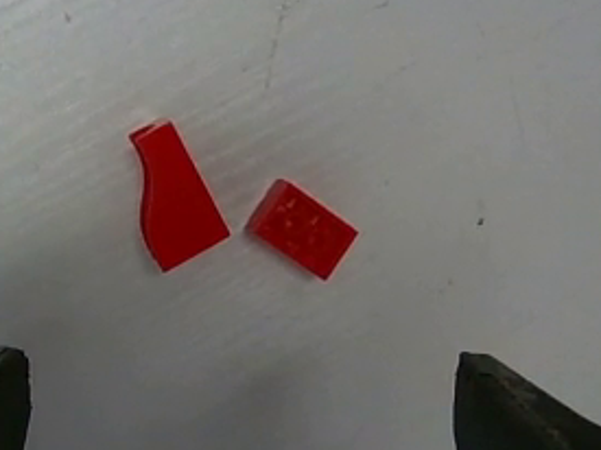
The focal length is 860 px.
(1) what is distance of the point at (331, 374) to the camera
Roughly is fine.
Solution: 24 centimetres
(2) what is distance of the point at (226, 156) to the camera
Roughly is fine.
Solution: 22 centimetres
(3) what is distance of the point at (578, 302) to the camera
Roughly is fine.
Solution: 26 centimetres
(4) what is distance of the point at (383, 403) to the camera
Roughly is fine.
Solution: 25 centimetres
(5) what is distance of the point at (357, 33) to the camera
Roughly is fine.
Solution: 23 centimetres
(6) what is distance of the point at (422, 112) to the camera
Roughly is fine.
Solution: 24 centimetres
